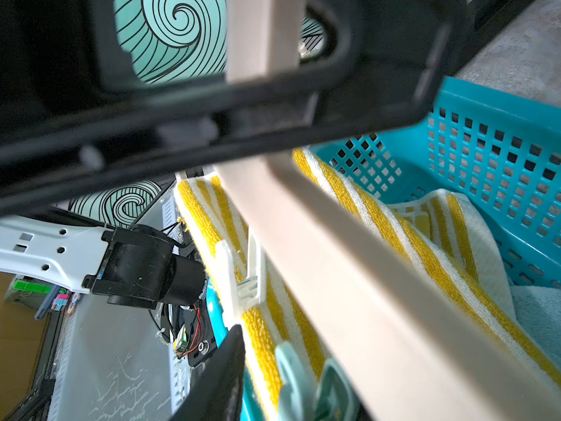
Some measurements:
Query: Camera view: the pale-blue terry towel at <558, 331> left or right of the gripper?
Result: Right!
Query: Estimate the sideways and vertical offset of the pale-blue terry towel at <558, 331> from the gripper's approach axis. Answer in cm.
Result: It's 16.5 centimetres right and 5.4 centimetres down.
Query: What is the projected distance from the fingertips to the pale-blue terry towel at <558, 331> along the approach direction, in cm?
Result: Roughly 4.5 centimetres.
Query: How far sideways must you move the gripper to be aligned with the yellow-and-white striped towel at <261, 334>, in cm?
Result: Roughly 1.3 centimetres left.
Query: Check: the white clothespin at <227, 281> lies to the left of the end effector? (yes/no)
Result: yes
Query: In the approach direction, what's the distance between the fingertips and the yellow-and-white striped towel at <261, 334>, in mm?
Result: I'd say 11 millimetres.
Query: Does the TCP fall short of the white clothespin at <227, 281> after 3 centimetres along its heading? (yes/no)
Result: no
